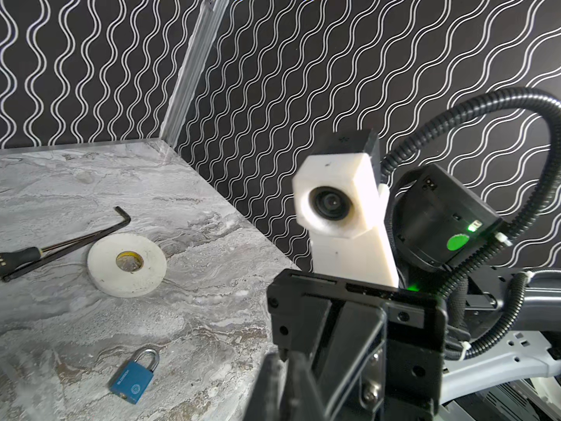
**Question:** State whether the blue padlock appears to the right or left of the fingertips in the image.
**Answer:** left

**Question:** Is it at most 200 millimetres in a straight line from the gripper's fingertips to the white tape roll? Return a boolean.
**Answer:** false

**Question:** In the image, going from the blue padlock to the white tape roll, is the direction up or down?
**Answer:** up

